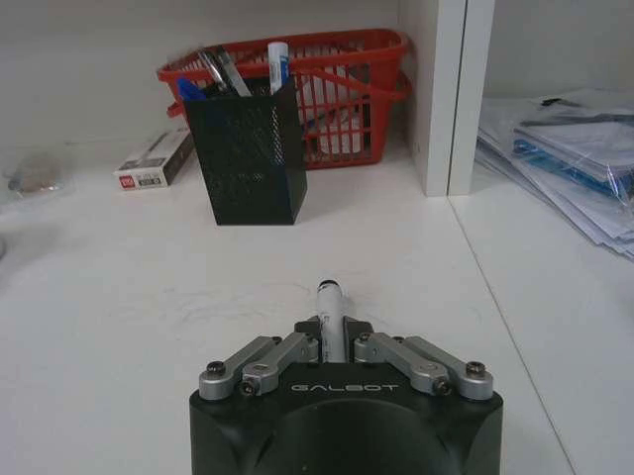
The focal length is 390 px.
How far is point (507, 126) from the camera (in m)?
0.381
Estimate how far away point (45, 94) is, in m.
0.558
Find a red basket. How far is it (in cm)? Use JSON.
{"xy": [349, 78], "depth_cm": 35.4}
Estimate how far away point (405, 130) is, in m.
0.454
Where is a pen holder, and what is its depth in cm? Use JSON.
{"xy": [248, 138], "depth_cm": 29.4}
